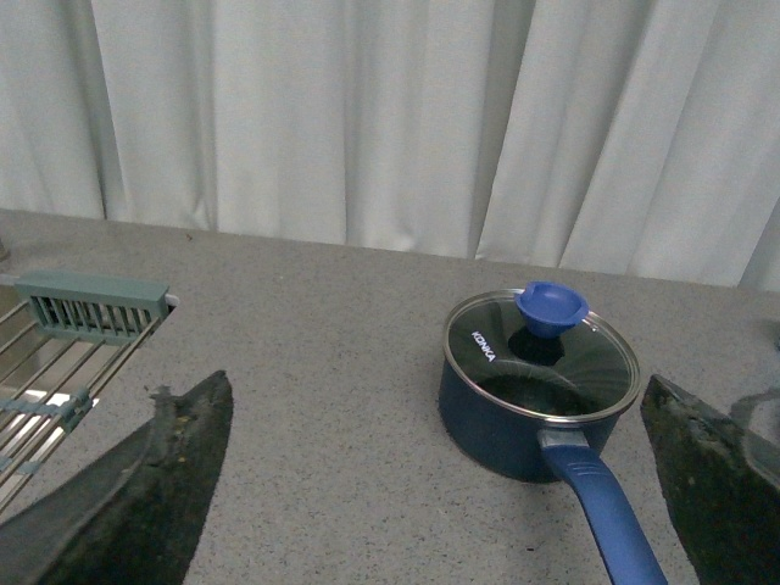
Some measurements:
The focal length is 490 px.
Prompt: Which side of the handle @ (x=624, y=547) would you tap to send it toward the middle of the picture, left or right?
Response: right

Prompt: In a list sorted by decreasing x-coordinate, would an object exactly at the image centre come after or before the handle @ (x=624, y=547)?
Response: after

